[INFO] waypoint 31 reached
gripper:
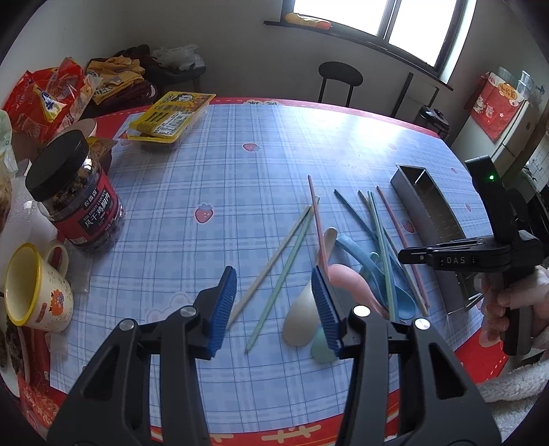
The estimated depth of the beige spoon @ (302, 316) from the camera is 197 mm.
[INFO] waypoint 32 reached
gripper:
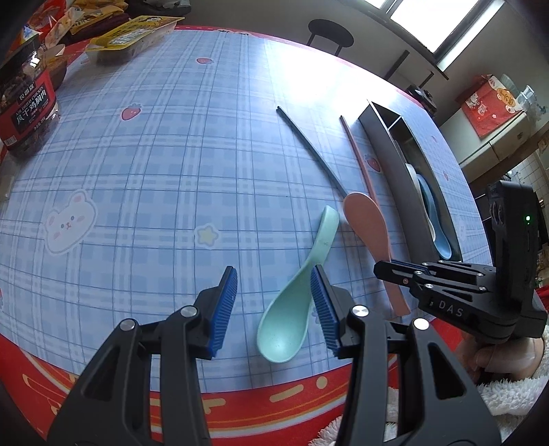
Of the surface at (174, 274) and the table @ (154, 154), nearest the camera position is the surface at (174, 274).
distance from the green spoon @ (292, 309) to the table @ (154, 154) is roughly 181 mm
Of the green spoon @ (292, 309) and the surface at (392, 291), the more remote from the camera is the surface at (392, 291).
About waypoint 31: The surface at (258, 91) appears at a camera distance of 1083 mm.
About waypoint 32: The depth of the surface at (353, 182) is 238 mm.
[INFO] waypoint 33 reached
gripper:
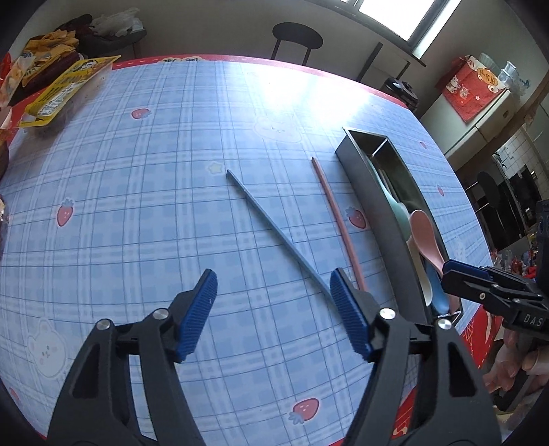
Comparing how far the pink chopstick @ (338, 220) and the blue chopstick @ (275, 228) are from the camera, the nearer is the blue chopstick.
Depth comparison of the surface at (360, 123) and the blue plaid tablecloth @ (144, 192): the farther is the surface at (360, 123).
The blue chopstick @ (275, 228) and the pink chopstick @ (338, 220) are 75 mm apart.
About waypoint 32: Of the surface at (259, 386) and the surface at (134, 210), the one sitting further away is the surface at (134, 210).
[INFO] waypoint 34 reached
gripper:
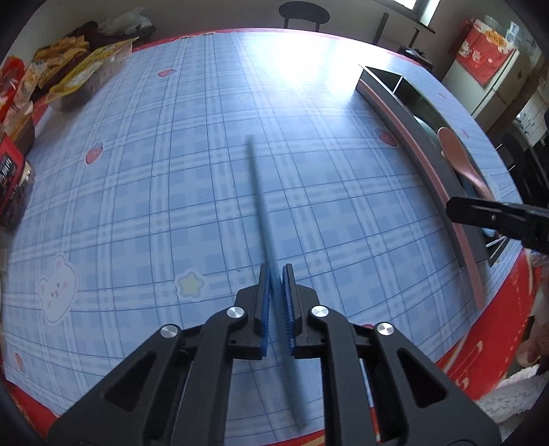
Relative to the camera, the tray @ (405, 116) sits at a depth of 181 mm.
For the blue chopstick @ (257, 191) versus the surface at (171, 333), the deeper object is the blue chopstick @ (257, 191).
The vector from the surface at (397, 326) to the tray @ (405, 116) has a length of 209 mm.
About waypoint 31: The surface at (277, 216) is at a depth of 283 mm.
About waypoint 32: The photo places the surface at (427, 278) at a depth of 133 mm.
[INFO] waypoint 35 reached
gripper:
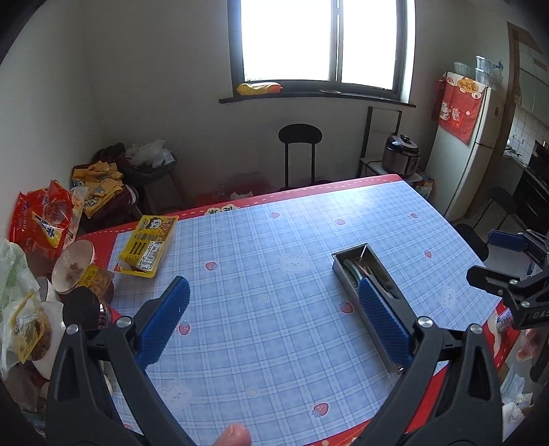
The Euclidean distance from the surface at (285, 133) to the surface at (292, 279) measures 913 mm.
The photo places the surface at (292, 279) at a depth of 436 mm.
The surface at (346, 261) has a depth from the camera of 447 mm.
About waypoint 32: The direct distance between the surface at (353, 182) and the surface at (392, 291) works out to 134 mm.
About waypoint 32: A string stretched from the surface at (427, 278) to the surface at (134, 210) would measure 245 mm.
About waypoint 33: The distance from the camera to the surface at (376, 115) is 400 mm.
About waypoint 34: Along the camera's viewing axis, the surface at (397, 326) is 117 mm out.
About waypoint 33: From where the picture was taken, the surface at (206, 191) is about 192 mm away.
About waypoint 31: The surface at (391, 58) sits 912 mm from the camera.
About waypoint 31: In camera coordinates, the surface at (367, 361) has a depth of 50 mm.
